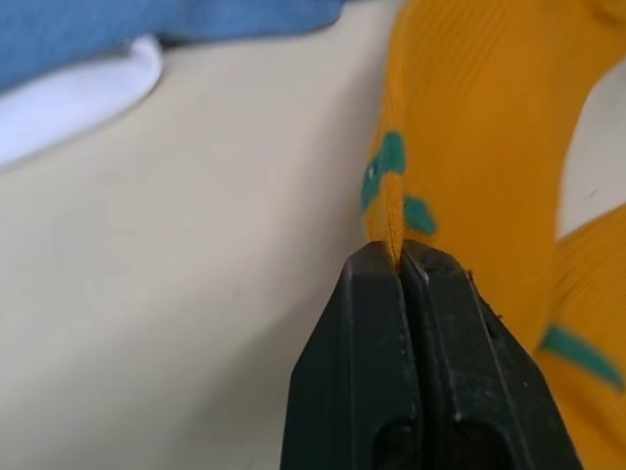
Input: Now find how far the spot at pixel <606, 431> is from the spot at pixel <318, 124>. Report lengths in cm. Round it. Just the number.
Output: 13
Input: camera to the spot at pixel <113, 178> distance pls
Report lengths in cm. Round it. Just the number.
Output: 16
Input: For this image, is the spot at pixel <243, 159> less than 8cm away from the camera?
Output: no
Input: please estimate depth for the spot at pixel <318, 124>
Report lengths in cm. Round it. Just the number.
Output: 18
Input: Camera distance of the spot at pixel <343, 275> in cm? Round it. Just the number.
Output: 8
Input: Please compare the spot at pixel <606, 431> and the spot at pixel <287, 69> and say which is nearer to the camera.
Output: spot at pixel <606, 431>
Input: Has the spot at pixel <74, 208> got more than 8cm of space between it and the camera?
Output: yes
